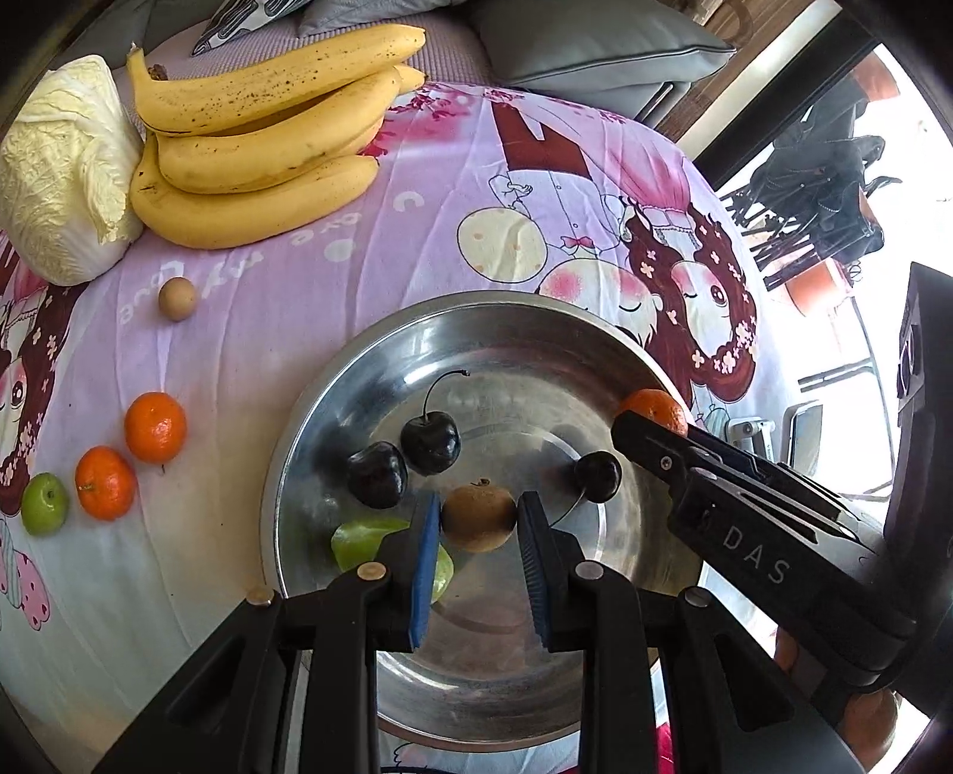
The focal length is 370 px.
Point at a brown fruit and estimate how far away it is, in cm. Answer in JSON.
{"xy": [477, 517], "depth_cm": 11.7}
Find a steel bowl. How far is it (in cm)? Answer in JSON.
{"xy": [481, 686], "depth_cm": 15.4}
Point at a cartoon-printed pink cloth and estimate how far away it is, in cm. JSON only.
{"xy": [498, 189], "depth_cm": 22.9}
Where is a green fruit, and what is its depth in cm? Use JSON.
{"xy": [355, 541], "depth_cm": 14.1}
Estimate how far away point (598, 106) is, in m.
0.322
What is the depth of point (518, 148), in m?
0.246
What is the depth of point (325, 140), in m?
0.151
